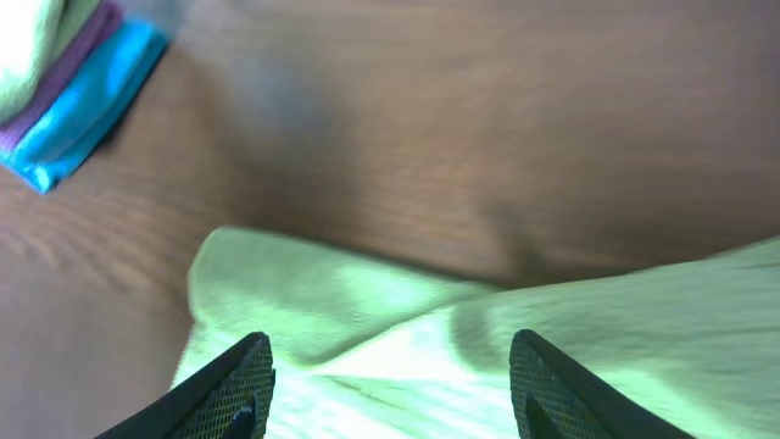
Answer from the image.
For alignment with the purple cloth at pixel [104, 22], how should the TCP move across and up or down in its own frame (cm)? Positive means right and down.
[-22.6, -8.3]

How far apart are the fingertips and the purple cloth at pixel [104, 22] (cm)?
36.4

